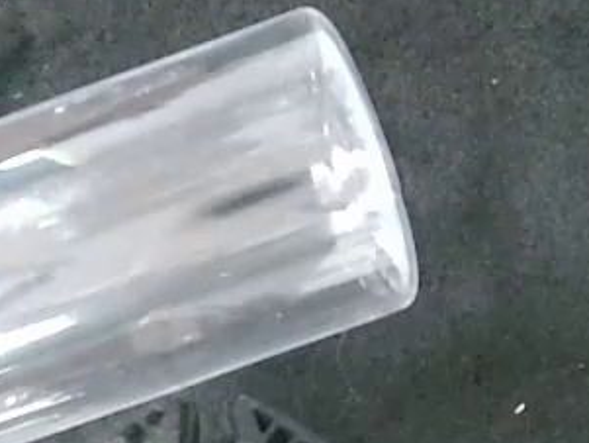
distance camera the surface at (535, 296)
About 13.5 cm
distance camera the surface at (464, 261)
About 13.5 cm
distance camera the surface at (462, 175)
About 13.7 cm
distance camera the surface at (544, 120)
About 13.9 cm
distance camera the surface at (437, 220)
About 13.6 cm
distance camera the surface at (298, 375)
About 13.7 cm
